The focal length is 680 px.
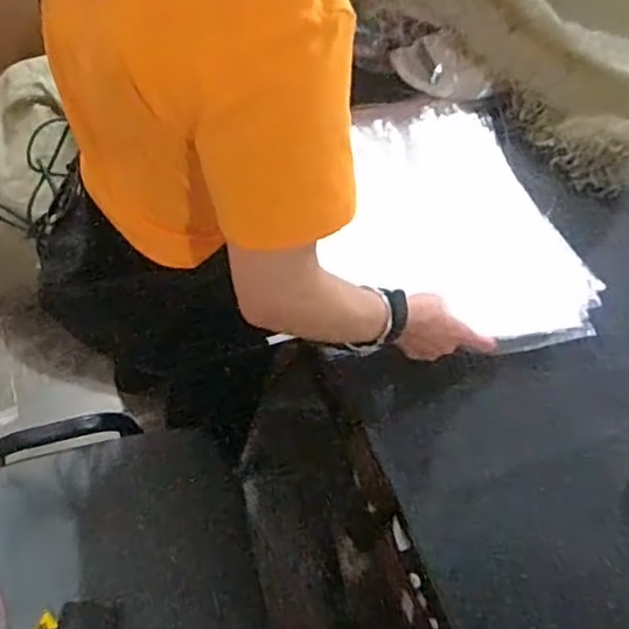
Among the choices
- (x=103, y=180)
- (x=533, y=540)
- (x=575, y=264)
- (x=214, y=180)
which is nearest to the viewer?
(x=214, y=180)

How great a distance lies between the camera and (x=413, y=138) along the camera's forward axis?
98.1 centimetres

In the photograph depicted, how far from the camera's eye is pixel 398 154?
3.162ft

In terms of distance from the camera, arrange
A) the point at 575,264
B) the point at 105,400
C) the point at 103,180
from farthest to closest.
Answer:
the point at 105,400 → the point at 575,264 → the point at 103,180

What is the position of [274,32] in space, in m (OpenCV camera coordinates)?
(-0.025, -0.179, 0.416)

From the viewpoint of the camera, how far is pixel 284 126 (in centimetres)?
46.3

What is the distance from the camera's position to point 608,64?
0.93 meters

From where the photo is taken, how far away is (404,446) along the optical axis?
748 millimetres

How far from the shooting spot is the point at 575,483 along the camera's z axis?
76.7 centimetres

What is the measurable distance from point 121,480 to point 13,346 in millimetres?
769

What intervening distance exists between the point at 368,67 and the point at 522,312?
0.45 meters

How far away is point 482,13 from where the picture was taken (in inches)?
39.30

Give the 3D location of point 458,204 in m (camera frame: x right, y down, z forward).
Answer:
(0.184, -0.149, 0.932)

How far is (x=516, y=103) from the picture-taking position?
1.02m

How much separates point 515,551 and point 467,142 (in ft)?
1.71

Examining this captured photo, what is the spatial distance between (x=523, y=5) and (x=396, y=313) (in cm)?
53.4

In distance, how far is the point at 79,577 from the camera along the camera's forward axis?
0.94m

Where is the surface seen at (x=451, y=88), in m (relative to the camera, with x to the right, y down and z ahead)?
(0.201, -0.346, 1.047)

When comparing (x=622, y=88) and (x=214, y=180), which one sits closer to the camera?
(x=214, y=180)

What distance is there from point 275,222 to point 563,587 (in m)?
0.47

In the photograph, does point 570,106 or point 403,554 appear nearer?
point 403,554

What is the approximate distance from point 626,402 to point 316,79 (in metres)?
0.56

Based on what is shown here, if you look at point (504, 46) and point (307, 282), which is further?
point (504, 46)
